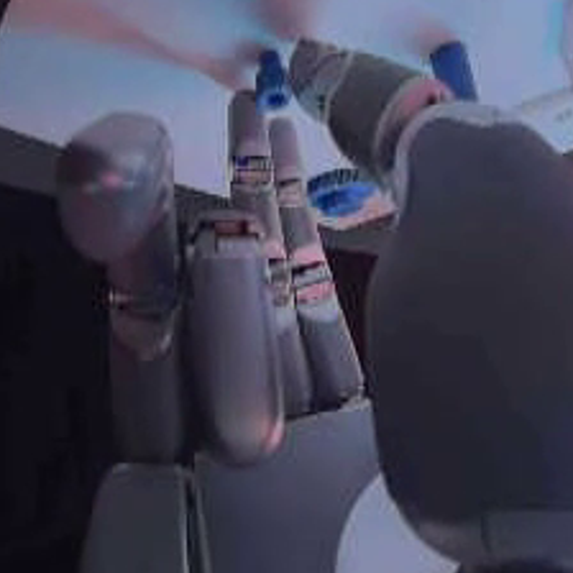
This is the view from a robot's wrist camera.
| point (198, 95) depth | 14.2cm |
| depth difference (point (512, 80) farther than point (203, 14)) | 5.1cm |
| point (323, 16)/point (331, 198) closer to camera | point (323, 16) |
| 3D dist point (512, 80) to point (323, 16) | 12.7cm |
| camera-to-point (530, 31) distance | 11.3cm |
| spatial distance point (203, 14) to point (530, 31) | 14.5cm |
